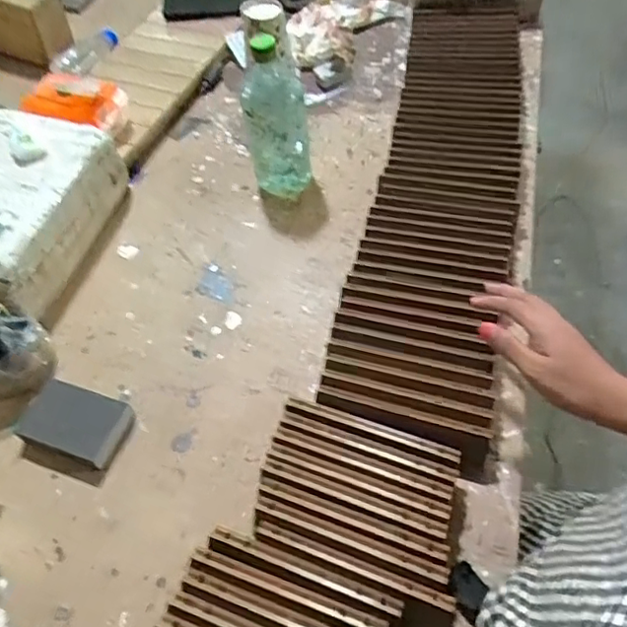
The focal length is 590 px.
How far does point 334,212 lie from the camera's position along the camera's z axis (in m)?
0.827

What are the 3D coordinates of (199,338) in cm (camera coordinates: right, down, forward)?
(-13.7, 3.0, 70.4)

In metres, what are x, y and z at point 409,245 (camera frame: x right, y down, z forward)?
(0.116, -0.082, 0.710)

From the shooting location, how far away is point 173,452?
61.4 centimetres

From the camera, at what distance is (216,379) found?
66.4 centimetres

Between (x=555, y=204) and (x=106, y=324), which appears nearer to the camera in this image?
(x=106, y=324)

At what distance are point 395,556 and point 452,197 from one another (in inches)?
17.76

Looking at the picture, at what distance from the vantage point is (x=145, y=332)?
0.715 m

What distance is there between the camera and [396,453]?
543 mm

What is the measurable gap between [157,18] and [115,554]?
1093 mm

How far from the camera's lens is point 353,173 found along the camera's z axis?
2.901ft

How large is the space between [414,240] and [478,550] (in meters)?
0.357

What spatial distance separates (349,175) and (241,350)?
0.341m

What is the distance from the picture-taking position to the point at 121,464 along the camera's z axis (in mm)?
607

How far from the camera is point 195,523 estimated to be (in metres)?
0.565

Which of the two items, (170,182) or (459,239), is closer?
(459,239)

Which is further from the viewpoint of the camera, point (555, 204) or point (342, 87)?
point (555, 204)

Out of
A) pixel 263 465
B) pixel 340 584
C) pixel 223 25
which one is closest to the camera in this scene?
pixel 340 584

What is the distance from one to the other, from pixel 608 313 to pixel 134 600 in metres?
1.628

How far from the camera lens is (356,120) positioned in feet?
3.231

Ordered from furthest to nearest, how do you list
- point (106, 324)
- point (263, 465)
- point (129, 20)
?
1. point (129, 20)
2. point (106, 324)
3. point (263, 465)

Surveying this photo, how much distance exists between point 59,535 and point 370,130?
72.4cm

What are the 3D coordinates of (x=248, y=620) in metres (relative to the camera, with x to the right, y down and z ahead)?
(-0.052, 0.248, 0.474)
